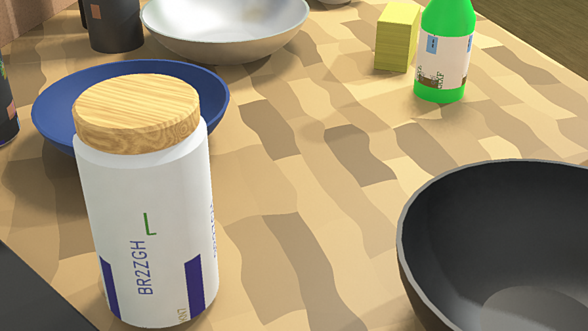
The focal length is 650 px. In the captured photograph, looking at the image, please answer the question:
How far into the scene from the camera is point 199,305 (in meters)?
0.389

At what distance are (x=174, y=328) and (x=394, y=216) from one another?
0.181m

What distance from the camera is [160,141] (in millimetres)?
321

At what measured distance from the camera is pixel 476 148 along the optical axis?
561 millimetres

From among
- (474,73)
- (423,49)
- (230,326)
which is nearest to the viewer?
(230,326)

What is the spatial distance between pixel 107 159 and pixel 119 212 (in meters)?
0.030

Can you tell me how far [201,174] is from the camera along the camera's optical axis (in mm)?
350

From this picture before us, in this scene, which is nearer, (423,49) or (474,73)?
(423,49)

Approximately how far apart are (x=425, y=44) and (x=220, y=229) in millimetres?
274

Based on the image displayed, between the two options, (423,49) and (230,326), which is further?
(423,49)

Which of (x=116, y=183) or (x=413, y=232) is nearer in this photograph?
(x=116, y=183)

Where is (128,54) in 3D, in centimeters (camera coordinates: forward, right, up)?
(72.0, -18.1, 12.2)

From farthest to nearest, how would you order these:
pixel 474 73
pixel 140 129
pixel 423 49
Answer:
pixel 474 73
pixel 423 49
pixel 140 129

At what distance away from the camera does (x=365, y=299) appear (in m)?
0.411

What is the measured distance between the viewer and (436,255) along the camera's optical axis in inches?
16.11

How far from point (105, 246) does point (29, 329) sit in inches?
2.94

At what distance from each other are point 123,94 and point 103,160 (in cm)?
4.1

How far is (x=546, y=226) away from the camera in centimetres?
43.2

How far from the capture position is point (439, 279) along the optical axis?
402 millimetres

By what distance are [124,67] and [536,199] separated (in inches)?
15.01

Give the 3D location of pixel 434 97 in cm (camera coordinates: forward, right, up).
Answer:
(62.7, 13.5, 6.5)

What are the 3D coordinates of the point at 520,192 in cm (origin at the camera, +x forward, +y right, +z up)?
(43.3, 15.0, -1.8)

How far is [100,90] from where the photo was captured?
346 mm
